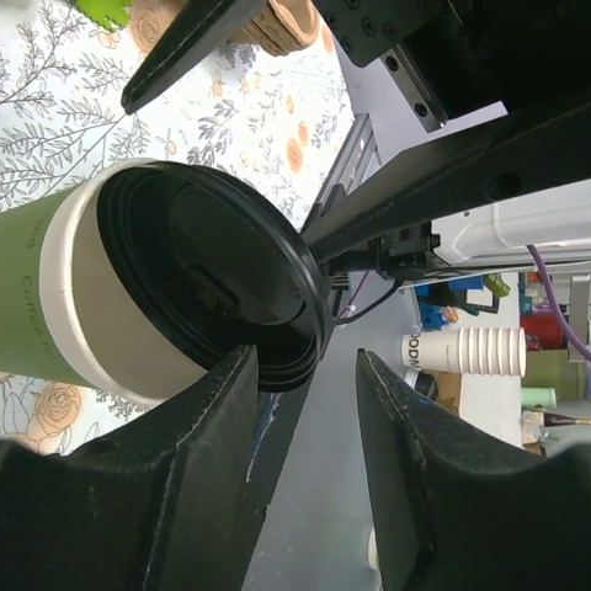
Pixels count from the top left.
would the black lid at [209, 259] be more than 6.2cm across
Yes.

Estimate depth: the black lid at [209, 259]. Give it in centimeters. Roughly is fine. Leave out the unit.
16

